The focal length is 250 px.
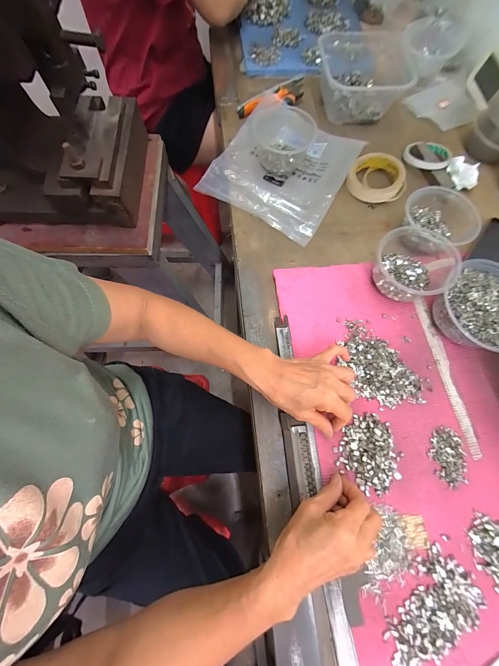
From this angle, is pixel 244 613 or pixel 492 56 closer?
pixel 244 613

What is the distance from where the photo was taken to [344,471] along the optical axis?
1.085 ft

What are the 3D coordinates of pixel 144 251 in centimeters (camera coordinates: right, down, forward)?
(-19.9, -15.6, 48.2)

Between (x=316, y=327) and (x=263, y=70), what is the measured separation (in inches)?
23.77

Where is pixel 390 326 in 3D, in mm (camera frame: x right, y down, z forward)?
(222, -10, 397)

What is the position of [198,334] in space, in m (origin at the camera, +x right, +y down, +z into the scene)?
(-0.067, 0.001, 0.335)

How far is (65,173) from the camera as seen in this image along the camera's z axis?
0.401 metres

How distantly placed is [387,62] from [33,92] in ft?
2.203

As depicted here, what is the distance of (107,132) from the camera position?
438 mm

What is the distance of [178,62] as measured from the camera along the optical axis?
0.617 meters

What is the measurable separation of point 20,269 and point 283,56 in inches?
29.38

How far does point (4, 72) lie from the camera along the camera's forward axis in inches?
11.48

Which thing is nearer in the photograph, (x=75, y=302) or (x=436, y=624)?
(x=75, y=302)

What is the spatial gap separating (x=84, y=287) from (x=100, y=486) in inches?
8.52

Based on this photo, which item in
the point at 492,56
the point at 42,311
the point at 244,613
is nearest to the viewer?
the point at 42,311

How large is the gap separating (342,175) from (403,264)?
0.677ft

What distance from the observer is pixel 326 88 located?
0.526 meters

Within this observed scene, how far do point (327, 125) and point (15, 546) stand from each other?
2.601ft

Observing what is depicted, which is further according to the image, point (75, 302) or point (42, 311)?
point (75, 302)

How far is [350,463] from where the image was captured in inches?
13.11

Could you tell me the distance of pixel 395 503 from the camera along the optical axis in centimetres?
32.4

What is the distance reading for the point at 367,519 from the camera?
0.893 ft

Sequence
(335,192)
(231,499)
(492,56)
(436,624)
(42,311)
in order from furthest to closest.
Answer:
(231,499) → (492,56) → (335,192) → (436,624) → (42,311)
